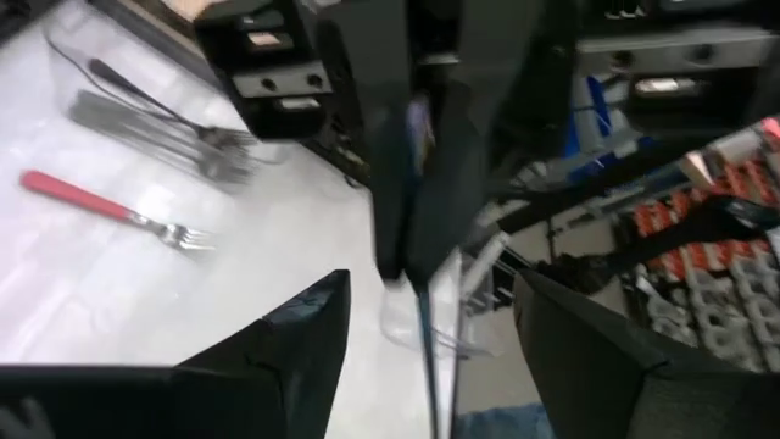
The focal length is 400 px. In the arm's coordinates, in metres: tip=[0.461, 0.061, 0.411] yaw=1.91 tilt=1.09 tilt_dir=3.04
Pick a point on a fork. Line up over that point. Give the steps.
Fork: pixel (179, 237)
Going straight down, the gripper lands at: (136, 426)
Gap right in the picture: about -0.019 m (as if seen from straight overhead; perspective puts the point's pixel right of the landing spot)
Gap up in the picture: about 0.199 m
Picture right, in the arm's axes = (cos(yaw), sin(yaw)) = (cos(1.91), sin(1.91)) = (-0.333, 0.943)
Picture up, in the arm's axes = (-sin(yaw), cos(yaw)) = (-0.943, -0.333)
Move = gap right * picture right + gap up * picture up = -0.019 * (-0.333, 0.943) + 0.199 * (-0.943, -0.333) = (-0.181, -0.084) m
New position = tip + move = (0.461, 0.061) + (-0.181, -0.084) = (0.280, -0.023) m
Distance to move = sqrt((-0.181)^2 + (-0.084)^2) = 0.200 m
Already lined up (within 0.02 m)? 0.200 >= 0.02, so no
